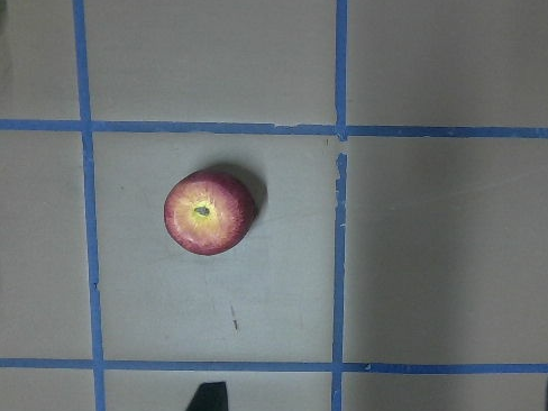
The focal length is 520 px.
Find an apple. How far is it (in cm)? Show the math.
Pixel: (209, 210)
Edge pixels: (177, 243), (239, 181)
Span in pixels = sqrt((239 - 177)^2 + (243 - 181)^2) = 88 px
Physical span: about 7.5 cm
Distance from the camera = focal length * physical span / span in pixels = 520 * 7.5 / 88 = 44.3 cm
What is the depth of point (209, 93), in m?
0.485
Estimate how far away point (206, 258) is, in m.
0.510
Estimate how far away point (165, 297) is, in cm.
51.5
